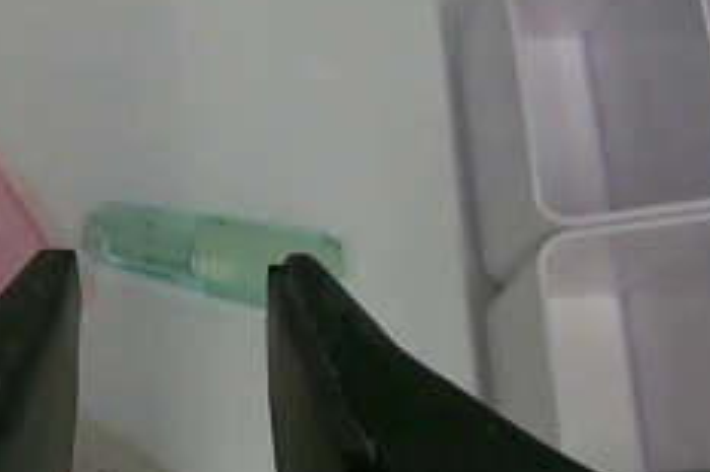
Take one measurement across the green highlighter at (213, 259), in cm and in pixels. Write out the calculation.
Real size ~ 2.5 cm
Endpoints: (209, 294), (220, 219)
Size in pixels = sqrt((220 - 209)**2 + (294 - 219)**2) = 76 px
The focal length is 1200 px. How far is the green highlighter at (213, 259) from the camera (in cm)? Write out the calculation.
Depth = focal length * real size / size in pixels = 1200 * 2.5 / 76 = 39.5 cm
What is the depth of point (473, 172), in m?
0.41
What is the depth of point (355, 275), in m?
0.39
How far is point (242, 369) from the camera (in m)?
0.38
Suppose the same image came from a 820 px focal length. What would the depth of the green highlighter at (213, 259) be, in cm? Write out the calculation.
Depth = focal length * real size / size in pixels = 820 * 2.5 / 76 = 27.0 cm
